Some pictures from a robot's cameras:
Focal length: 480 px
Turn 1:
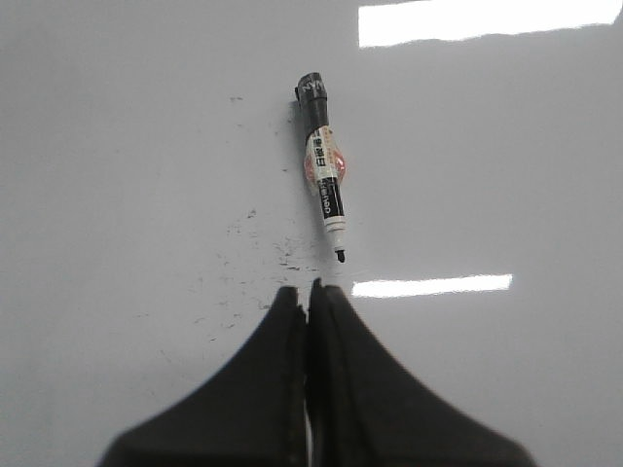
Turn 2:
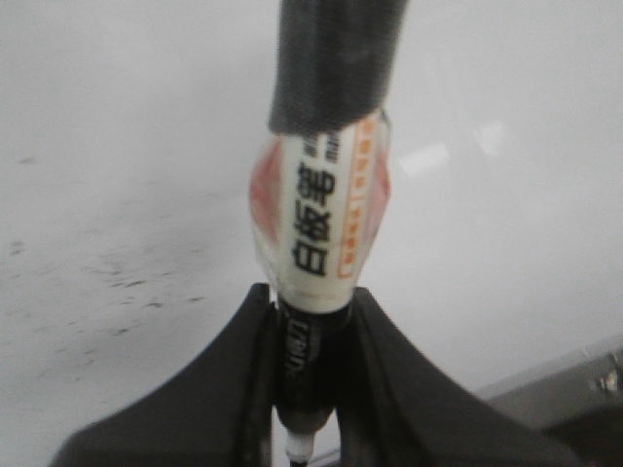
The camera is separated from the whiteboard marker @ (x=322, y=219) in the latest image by 8.4 cm.
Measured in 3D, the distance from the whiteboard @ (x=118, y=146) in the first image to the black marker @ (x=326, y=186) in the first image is 16.3 cm.
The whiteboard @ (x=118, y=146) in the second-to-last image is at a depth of 36.1 cm.
